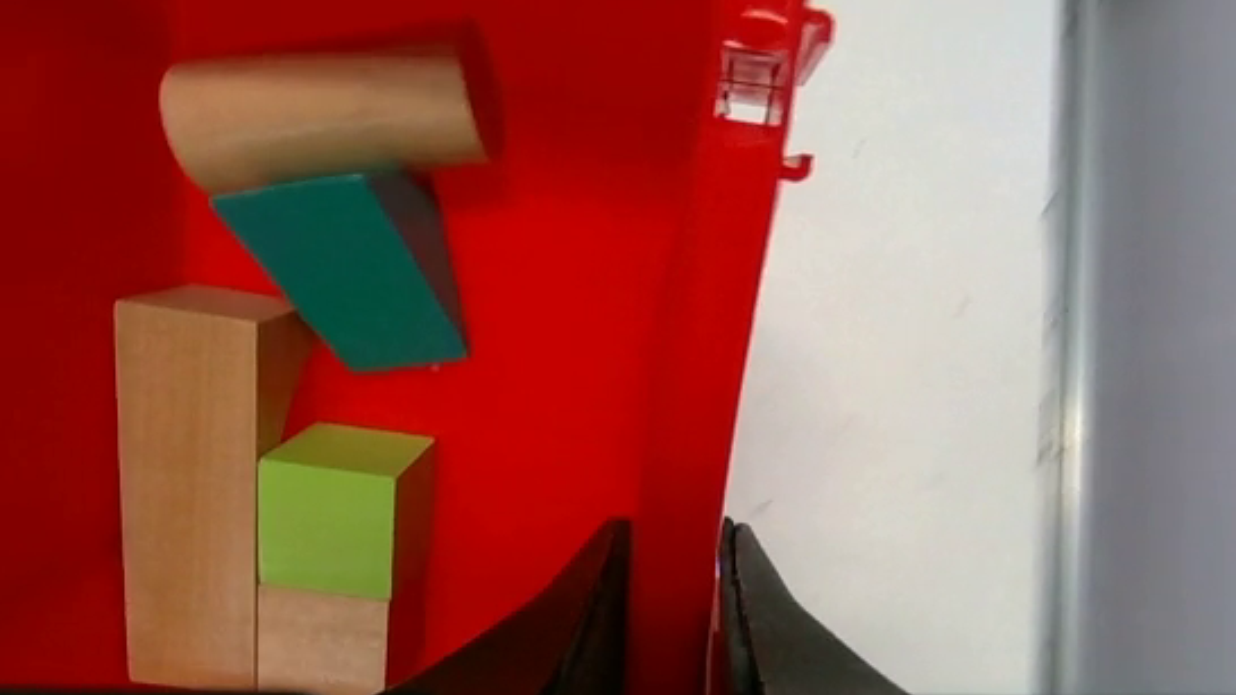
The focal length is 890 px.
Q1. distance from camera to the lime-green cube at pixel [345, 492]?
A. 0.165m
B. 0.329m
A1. A

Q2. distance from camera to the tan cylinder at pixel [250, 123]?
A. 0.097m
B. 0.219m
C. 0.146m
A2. C

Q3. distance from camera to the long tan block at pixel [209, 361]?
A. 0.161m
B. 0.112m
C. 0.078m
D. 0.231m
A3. A

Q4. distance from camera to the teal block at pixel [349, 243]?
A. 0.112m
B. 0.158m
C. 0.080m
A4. B

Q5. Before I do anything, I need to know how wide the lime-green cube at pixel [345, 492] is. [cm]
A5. 3.2cm.

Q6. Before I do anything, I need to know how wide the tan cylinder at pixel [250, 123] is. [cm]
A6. 1.9cm.

